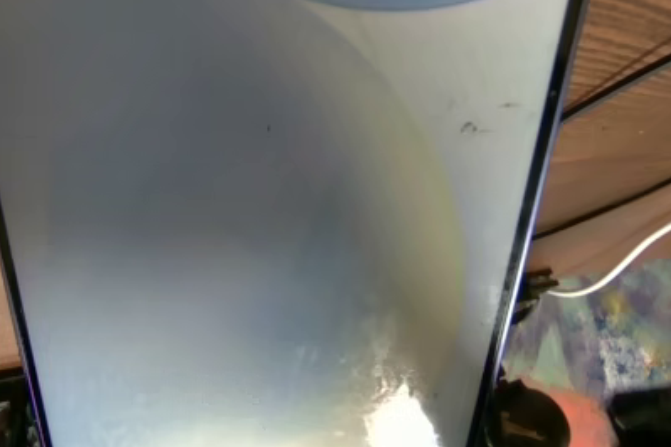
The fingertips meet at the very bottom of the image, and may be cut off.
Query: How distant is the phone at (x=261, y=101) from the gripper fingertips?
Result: I'd put it at 5.7 cm.
